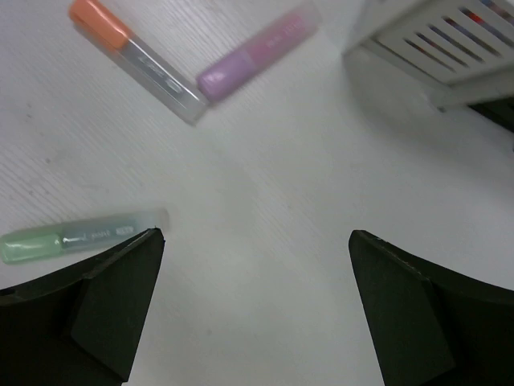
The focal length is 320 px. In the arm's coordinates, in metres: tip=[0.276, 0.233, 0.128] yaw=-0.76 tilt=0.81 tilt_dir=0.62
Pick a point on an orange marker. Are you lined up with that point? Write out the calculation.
Orange marker: at (161, 80)
Spot straight below the gripper: (227, 206)
Gap right in the picture ≈ -0.053 m
Gap up in the picture ≈ 0.105 m
Picture right, in the arm's axes = (cos(yaw), sin(yaw)) = (cos(-0.76), sin(-0.76)) = (0.725, -0.689)
Picture up, in the arm's axes = (-sin(yaw), cos(yaw)) = (0.689, 0.725)
Move = gap right * picture right + gap up * picture up = -0.053 * (0.725, -0.689) + 0.105 * (0.689, 0.725) = (0.034, 0.113) m
New position = tip + move = (0.276, 0.233) + (0.034, 0.113) = (0.310, 0.346) m
Distance to move = sqrt(0.034^2 + 0.113^2) = 0.118 m
Lined up (within 0.02 m)? 0.118 >= 0.02, so no
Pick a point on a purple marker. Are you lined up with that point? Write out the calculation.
Purple marker: at (287, 31)
Spot straight below the gripper: (227, 206)
Gap right in the picture ≈ 0.053 m
Gap up in the picture ≈ 0.150 m
Picture right, in the arm's axes = (cos(yaw), sin(yaw)) = (cos(-0.76), sin(-0.76)) = (0.725, -0.689)
Picture up, in the arm's axes = (-sin(yaw), cos(yaw)) = (0.689, 0.725)
Move = gap right * picture right + gap up * picture up = 0.053 * (0.725, -0.689) + 0.150 * (0.689, 0.725) = (0.142, 0.072) m
New position = tip + move = (0.276, 0.233) + (0.142, 0.072) = (0.418, 0.305) m
Distance to move = sqrt(0.142^2 + 0.072^2) = 0.159 m
Lined up (within 0.02 m)? 0.159 >= 0.02, so no
